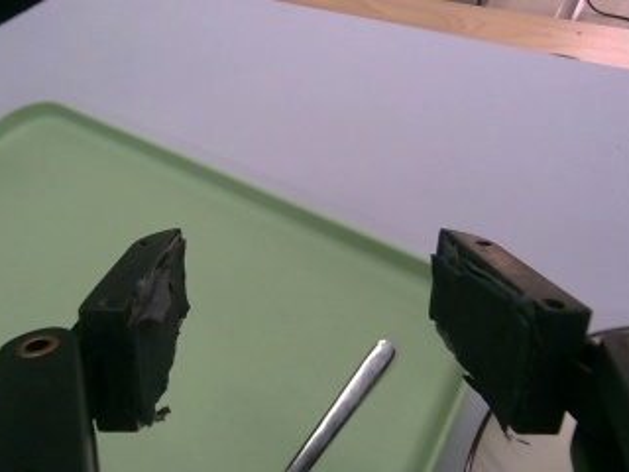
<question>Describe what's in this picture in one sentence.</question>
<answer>Two dark, worn gripper jaws are held apart over a green tray with a shiny silver utensil handle on it, on a pale table.</answer>
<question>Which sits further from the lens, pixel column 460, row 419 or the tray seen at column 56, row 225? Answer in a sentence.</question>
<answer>The more distant is the tray seen at column 56, row 225.</answer>
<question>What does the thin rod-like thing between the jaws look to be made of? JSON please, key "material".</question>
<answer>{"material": "metal"}</answer>
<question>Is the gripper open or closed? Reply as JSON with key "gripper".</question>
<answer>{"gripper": "open"}</answer>
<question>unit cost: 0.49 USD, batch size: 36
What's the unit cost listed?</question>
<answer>The unit cost is 0.49 USD.</answer>
